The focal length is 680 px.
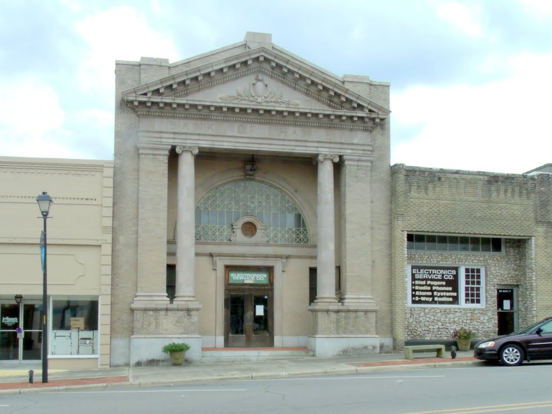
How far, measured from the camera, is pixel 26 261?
902 inches

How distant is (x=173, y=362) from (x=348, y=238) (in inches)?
309

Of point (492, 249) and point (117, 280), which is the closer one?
point (117, 280)

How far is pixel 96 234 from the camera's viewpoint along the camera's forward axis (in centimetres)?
2341

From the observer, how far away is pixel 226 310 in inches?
1030

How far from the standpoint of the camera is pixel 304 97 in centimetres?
2557

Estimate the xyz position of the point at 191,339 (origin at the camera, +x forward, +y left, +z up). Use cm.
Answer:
(2320, 288, -449)

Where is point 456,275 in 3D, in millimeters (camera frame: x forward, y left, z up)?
(27237, -7213, -2743)

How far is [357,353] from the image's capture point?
24586 mm

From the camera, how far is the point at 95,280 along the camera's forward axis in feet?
76.6

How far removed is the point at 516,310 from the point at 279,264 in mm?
9996

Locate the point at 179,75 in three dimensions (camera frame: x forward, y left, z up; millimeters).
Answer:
(23851, 3374, 4601)

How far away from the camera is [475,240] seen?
27.7 meters

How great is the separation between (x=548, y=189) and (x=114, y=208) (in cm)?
1708

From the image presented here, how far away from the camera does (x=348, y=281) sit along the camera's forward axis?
25.3 meters

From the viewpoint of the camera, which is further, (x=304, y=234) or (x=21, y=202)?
(x=304, y=234)

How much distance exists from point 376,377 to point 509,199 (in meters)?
12.5

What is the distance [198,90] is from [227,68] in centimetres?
134

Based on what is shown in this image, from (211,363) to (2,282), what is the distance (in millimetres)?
7500

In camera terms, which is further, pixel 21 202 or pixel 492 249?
pixel 492 249

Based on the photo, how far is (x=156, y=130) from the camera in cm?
2416
